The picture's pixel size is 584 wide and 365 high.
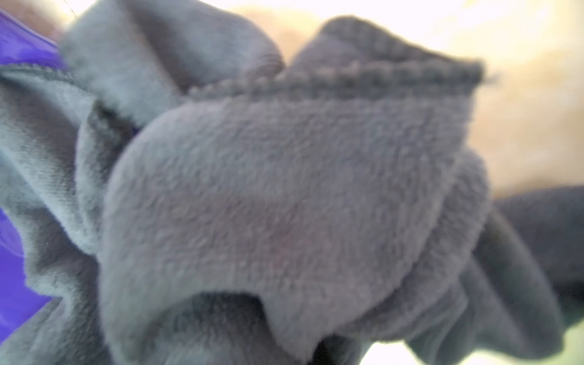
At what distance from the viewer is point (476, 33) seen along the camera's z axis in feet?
0.293

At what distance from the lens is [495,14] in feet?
0.287

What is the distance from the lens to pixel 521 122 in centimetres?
8.9

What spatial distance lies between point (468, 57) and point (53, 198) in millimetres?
177

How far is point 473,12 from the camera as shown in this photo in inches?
3.50

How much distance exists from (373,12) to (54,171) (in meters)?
0.145

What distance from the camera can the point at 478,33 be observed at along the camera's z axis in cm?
8.9

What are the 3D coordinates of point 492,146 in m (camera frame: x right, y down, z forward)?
(0.093, -0.013, 0.091)

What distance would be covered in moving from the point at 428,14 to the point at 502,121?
55 millimetres

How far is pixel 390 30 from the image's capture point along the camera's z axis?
0.094m

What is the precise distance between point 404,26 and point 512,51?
45 millimetres

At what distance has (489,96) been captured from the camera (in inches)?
3.55

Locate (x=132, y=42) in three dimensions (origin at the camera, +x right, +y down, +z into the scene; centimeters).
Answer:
(-4.6, -3.7, 6.1)

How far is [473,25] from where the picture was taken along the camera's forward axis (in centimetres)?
8.9

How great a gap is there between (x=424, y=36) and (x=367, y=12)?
1.10 inches

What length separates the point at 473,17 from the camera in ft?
0.292

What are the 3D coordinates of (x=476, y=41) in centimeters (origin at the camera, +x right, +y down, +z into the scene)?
(8.4, -5.5, 9.0)
